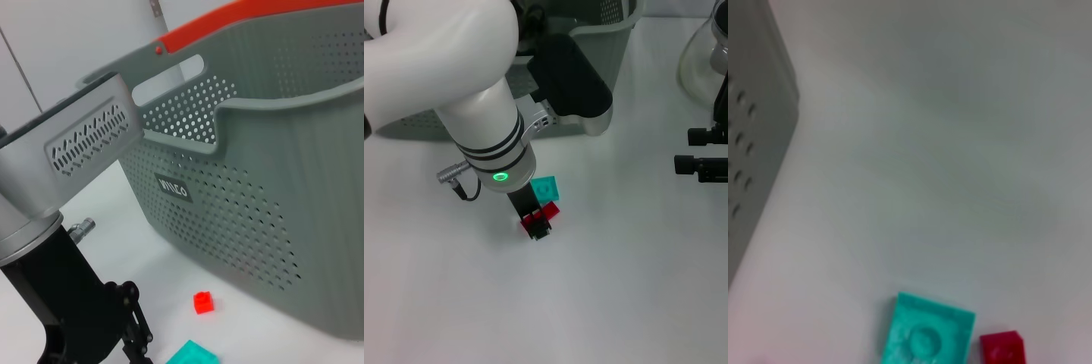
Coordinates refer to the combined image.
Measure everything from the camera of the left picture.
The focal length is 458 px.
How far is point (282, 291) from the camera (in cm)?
34.6
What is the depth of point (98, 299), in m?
0.318
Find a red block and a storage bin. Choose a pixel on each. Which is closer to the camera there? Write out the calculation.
Red block: pixel (203, 302), depth ≈ 40.6 cm
Storage bin: pixel (274, 190), depth ≈ 28.4 cm
Compare the depths: 28.4 < 40.6
Closer: storage bin
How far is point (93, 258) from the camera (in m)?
0.548
